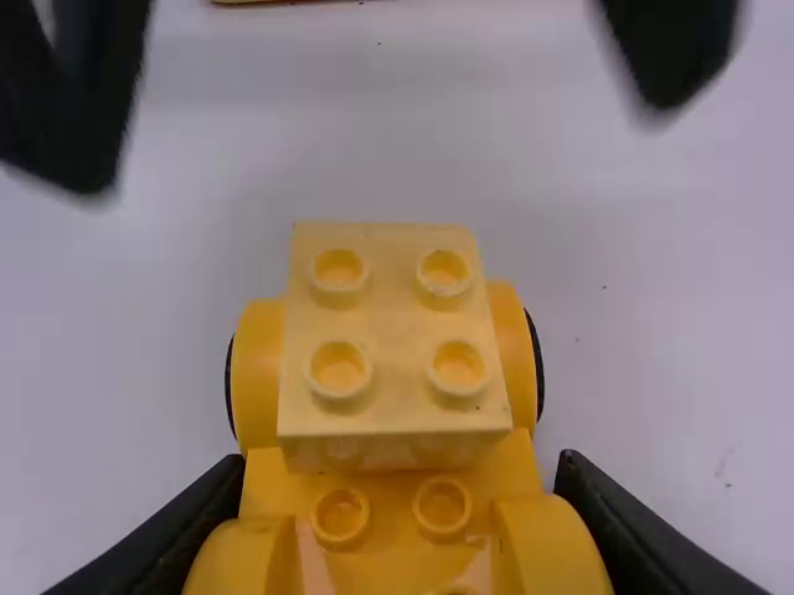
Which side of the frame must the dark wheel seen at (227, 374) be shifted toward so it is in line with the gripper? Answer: right
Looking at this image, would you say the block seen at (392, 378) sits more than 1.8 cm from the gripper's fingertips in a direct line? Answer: yes
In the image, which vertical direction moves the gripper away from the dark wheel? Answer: down
